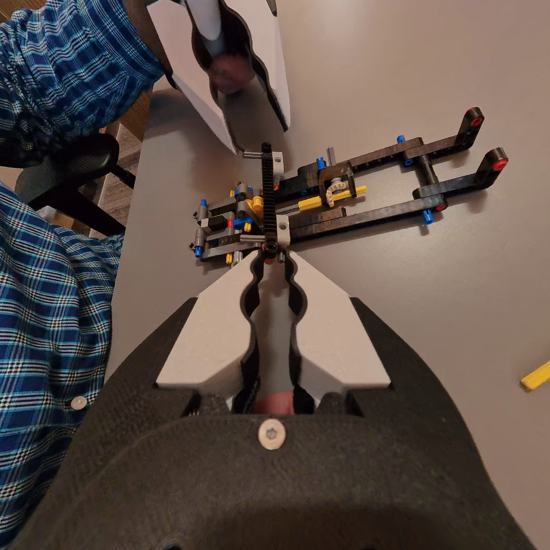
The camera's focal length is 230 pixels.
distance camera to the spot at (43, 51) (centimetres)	25
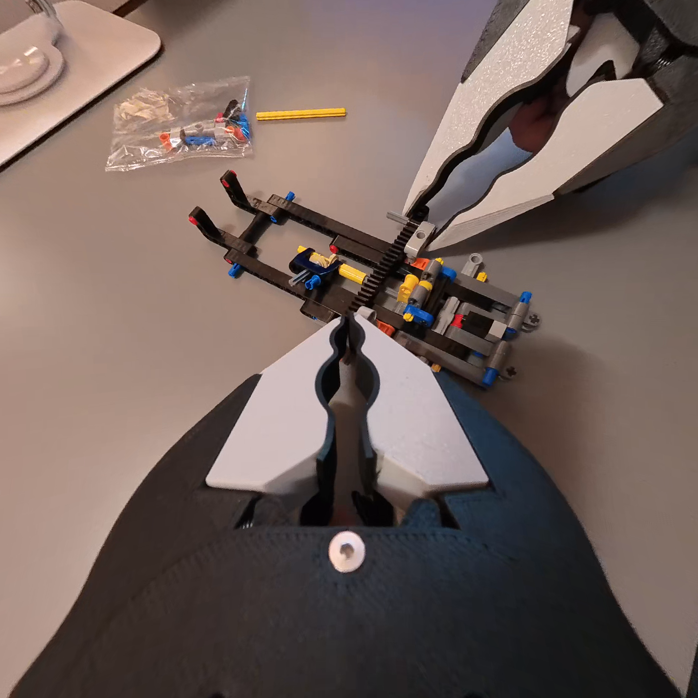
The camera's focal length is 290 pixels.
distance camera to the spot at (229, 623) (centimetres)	4
